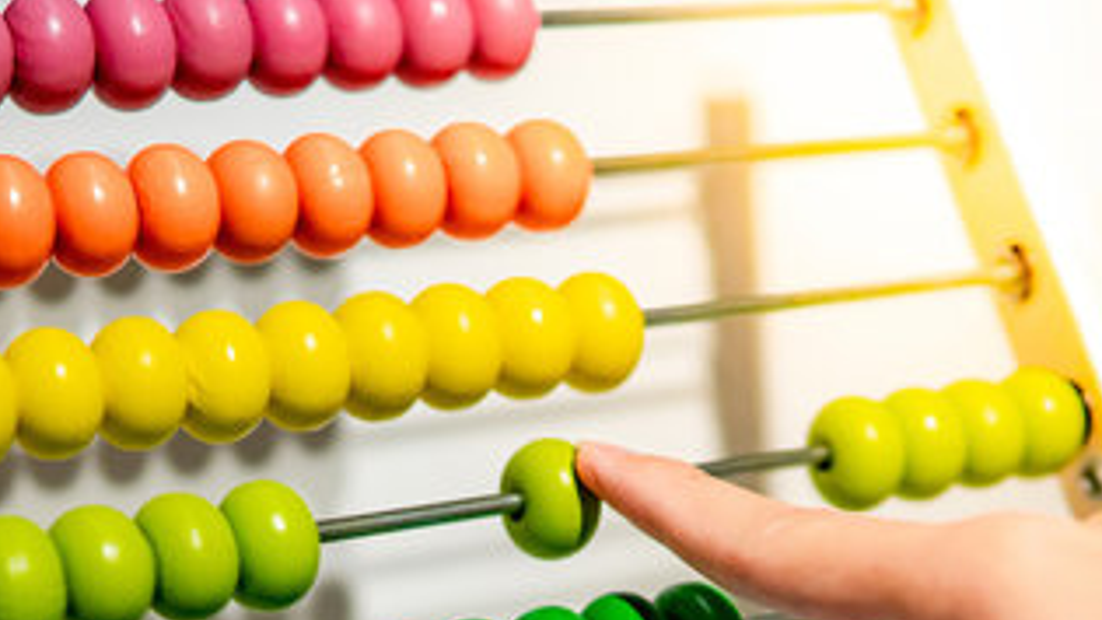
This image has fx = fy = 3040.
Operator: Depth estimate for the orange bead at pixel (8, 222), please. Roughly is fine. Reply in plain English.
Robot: The range from the camera to the orange bead at pixel (8, 222) is 424 mm.
